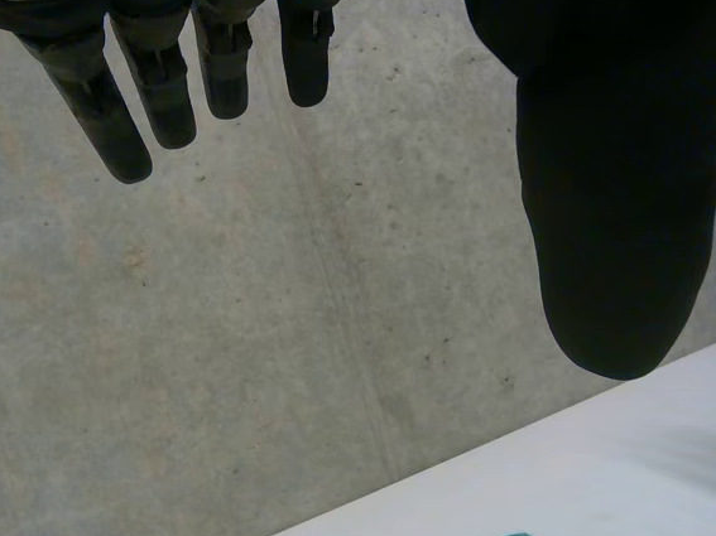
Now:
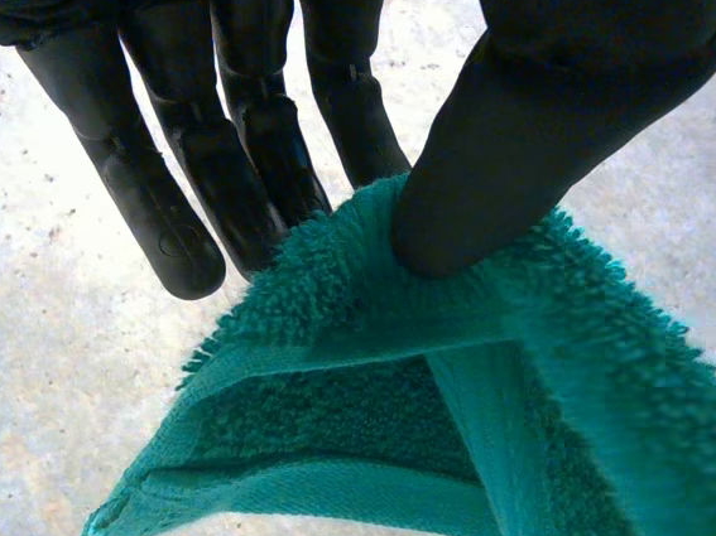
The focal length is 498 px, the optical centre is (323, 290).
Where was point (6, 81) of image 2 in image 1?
out of view
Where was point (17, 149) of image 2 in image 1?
out of view
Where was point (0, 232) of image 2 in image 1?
out of view
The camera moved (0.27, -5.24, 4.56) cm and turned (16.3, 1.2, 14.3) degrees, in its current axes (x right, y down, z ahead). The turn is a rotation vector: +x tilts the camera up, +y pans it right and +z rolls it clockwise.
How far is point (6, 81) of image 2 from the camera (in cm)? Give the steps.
Same point in image 1: out of view, so can't triangulate
Estimated depth ≈ 73.0 cm
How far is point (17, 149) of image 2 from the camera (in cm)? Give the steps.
Same point in image 1: out of view, so can't triangulate
Estimated depth ≈ 69.9 cm
